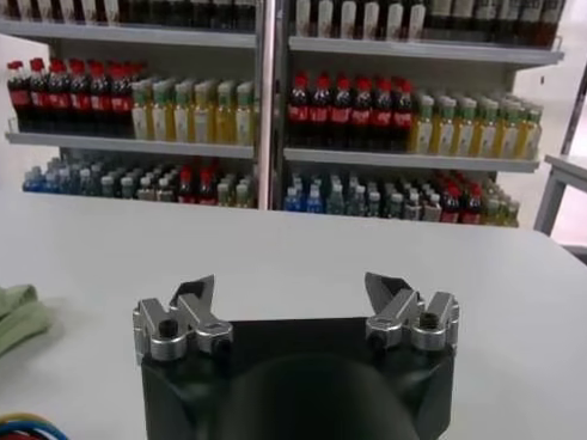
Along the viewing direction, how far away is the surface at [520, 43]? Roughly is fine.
Measured from the camera, the surface at [520, 43] is 1.3 metres away.
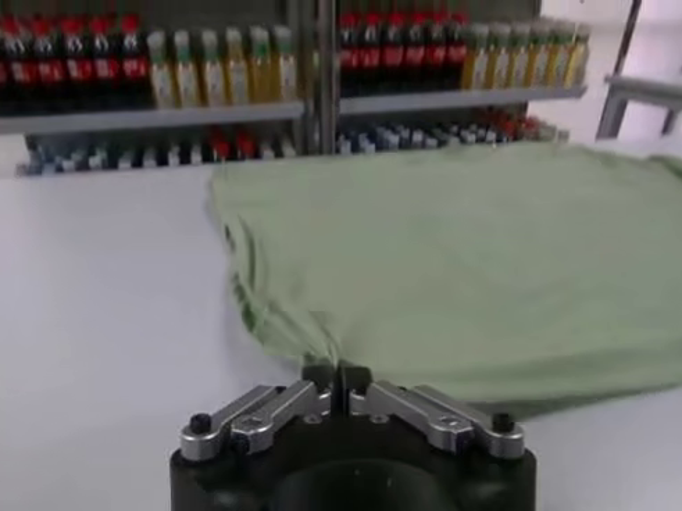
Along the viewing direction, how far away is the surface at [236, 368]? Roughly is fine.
Measured from the camera, the surface at [236, 368] is 0.3 metres away.
